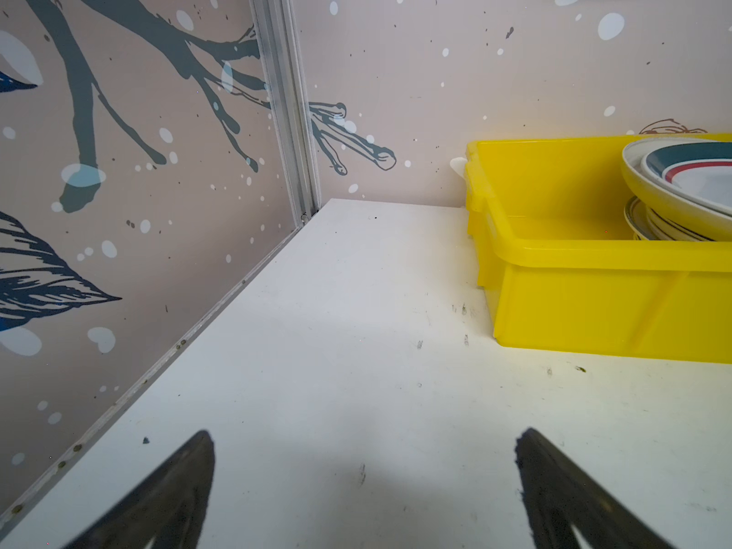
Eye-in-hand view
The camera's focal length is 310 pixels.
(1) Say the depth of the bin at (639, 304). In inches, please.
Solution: about 8.2 in
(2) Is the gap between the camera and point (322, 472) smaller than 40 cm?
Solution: yes
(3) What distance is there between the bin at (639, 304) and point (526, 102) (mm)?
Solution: about 290 mm
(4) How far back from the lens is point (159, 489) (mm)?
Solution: about 72 mm
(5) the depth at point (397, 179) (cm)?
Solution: about 49.1 cm
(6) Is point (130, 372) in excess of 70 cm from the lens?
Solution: no
